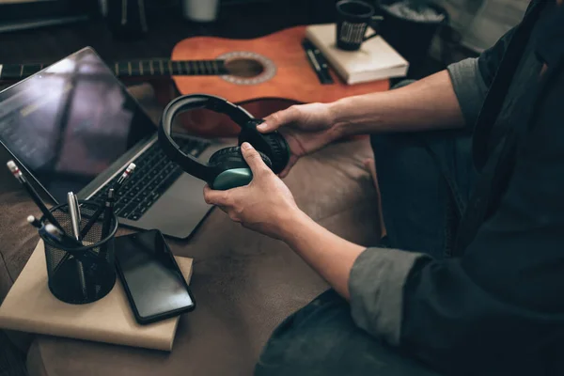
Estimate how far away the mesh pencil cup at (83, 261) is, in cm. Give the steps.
Edges: (79, 201), (79, 304)
Actual size across the view ≈ 15.2 cm
Size in the image = 304 - 201 = 103 px
Focal length ≈ 460 px
Distance from the camera = focal length · actual size / size in the image = 460 · 15.2 / 103 = 67.9 cm
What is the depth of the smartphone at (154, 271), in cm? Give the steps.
Edges: (136, 232), (170, 318)
Actual size across the view ≈ 14.4 cm
Size in the image = √((170 - 136)² + (318 - 232)²) = 92 px
Distance from the camera = focal length · actual size / size in the image = 460 · 14.4 / 92 = 72.0 cm
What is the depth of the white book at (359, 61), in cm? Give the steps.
Edges: (306, 37), (408, 64)
Actual size across the view ≈ 30.4 cm
Size in the image = √((408 - 306)² + (64 - 37)²) = 106 px
Distance from the camera = focal length · actual size / size in the image = 460 · 30.4 / 106 = 131.9 cm
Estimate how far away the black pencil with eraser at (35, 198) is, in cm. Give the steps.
Edges: (7, 161), (62, 231)
Actual size across the view ≈ 11.1 cm
Size in the image = √((62 - 7)² + (231 - 161)²) = 89 px
Distance from the camera = focal length · actual size / size in the image = 460 · 11.1 / 89 = 57.4 cm
